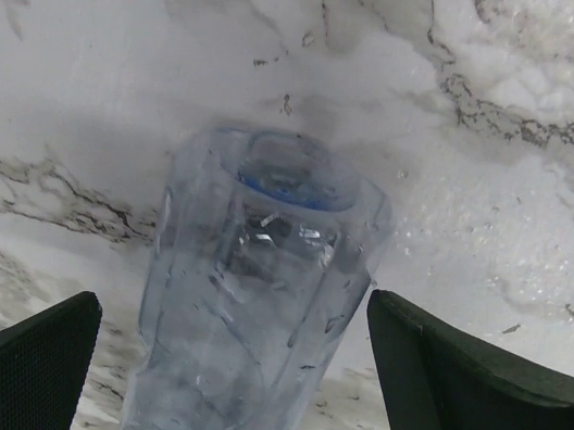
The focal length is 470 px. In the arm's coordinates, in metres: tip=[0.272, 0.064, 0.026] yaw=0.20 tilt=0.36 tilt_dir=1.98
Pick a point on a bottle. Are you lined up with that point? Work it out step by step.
Bottle: pixel (272, 230)
Where the gripper would land: (234, 290)
Error right in the image: about 0.012 m
Error up in the image: about 0.024 m
Image right, in the arm's axes = (cos(yaw), sin(yaw)) = (cos(0.20), sin(0.20)) = (0.980, 0.199)
Image up, in the arm's axes = (-sin(yaw), cos(yaw)) = (-0.199, 0.980)
Move = error right * image right + error up * image up = 0.012 * (0.980, 0.199) + 0.024 * (-0.199, 0.980) = (0.007, 0.026) m
Goal = tip + move = (0.272, 0.064) + (0.007, 0.026) = (0.279, 0.090) m
Distance to move = sqrt(0.007^2 + 0.026^2) = 0.027 m
Lined up (within 0.02 m)? 0.027 >= 0.02, so no
